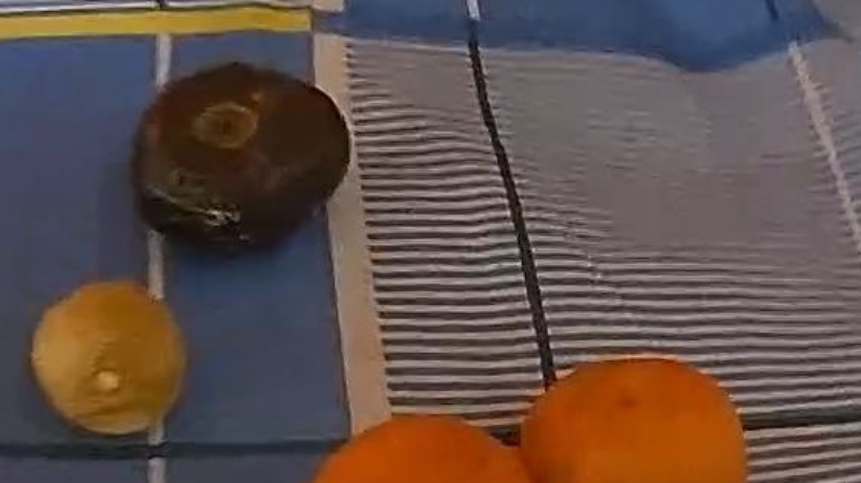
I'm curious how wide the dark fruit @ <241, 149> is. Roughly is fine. My estimate is 4 cm.
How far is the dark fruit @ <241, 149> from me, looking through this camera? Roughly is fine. About 18 cm.
